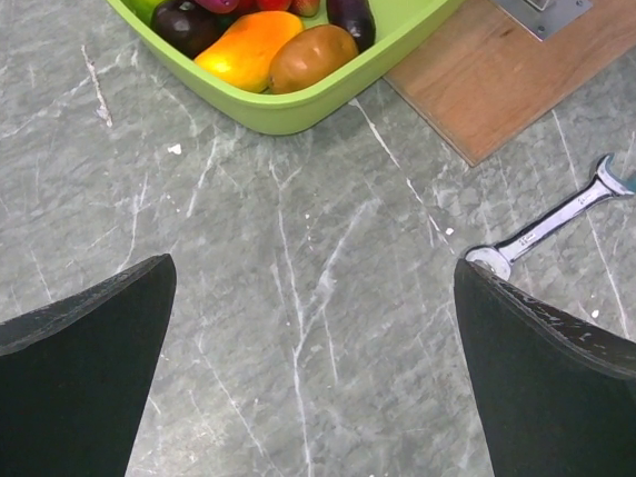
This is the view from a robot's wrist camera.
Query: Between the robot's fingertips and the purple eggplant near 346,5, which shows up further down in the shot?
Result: In the shot, the robot's fingertips appear further down.
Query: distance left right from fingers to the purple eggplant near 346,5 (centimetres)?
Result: For the purple eggplant near 346,5: 1.5 cm right.
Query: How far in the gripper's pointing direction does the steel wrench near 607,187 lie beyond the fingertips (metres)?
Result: 0.235 m ahead.
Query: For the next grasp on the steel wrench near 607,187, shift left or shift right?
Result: I'm going with right.
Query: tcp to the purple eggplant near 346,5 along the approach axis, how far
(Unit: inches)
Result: Roughly 14.3 in.
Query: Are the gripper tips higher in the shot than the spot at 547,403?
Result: Yes.
